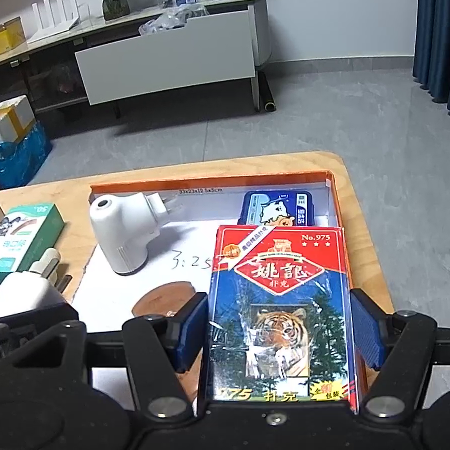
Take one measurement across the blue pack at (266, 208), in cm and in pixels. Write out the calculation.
True size ≈ 5.6 cm
Edges: (242, 208), (312, 208)
Size in pixels = 312 − 242 = 70 px
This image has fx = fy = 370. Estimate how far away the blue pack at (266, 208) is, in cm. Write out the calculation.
Distance = focal length × true size ÷ size in pixels = 370 × 5.6 ÷ 70 = 29.6 cm
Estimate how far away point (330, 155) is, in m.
0.415
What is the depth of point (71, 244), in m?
0.333
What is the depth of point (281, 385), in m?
0.109
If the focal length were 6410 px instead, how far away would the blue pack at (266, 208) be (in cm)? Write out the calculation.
Distance = focal length × true size ÷ size in pixels = 6410 × 5.6 ÷ 70 = 512.8 cm
